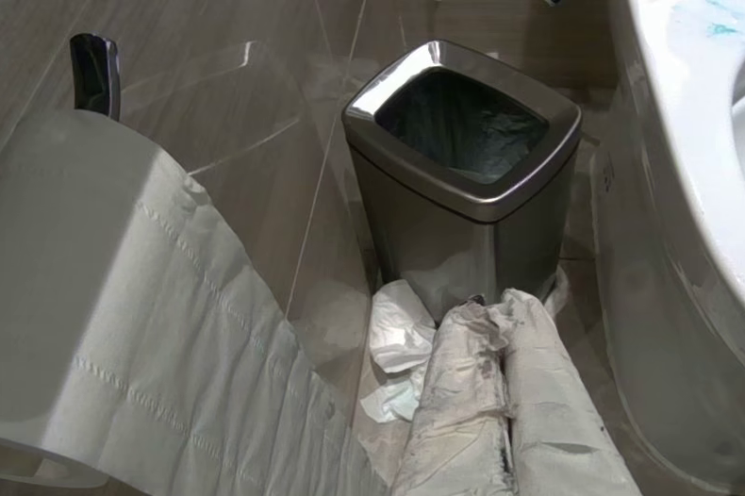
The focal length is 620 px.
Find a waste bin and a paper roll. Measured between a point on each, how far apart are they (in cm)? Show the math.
Waste bin: pixel (460, 128), depth: about 76.9 cm
Paper roll: pixel (96, 352), depth: about 17.9 cm
Gap in the image plane: about 29.1 cm
Depth gap = 76.9 - 17.9 = 59.0 cm
Total distance = sqrt(gap in the image plane^2 + depth gap^2) = sqrt(29.1^2 + 59.0^2) = 65.8 cm
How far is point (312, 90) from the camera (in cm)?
63.5
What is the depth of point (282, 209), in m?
0.569
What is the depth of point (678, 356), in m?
0.724
